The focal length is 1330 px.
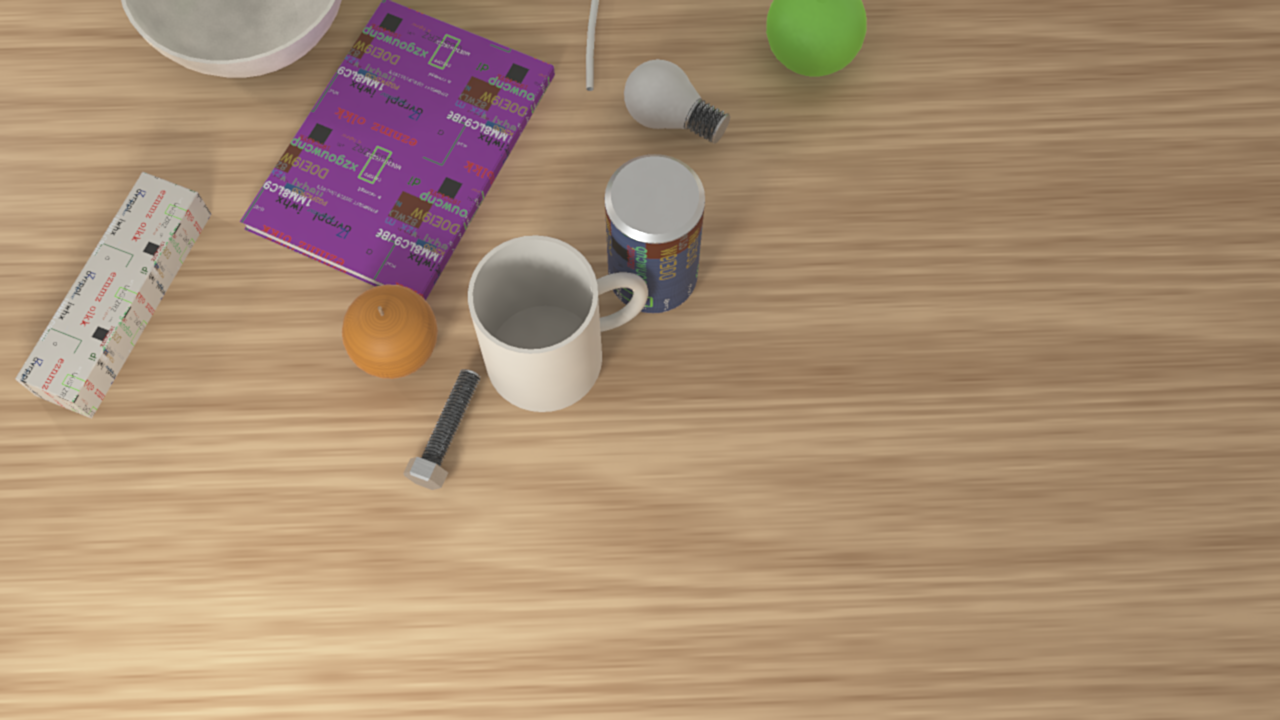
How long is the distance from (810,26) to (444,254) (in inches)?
12.60

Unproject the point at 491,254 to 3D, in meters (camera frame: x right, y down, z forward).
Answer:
(-0.097, -0.069, 0.871)

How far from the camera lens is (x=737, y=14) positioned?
107.3cm

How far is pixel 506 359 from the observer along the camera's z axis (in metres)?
0.864

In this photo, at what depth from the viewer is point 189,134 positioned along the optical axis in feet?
3.383

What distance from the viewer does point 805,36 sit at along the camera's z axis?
0.995 metres

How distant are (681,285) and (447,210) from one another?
0.620 feet

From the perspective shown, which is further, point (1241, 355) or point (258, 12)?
point (258, 12)

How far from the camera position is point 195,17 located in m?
1.063

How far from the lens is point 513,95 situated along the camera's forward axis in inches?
40.51

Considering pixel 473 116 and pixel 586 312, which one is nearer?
pixel 586 312

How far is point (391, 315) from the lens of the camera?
2.980ft

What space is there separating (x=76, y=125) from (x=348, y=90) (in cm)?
21.3

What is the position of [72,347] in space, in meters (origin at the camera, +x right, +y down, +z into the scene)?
(-0.394, -0.009, 0.927)

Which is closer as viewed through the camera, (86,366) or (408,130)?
(86,366)

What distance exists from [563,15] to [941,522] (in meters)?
0.498

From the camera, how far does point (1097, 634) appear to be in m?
0.889
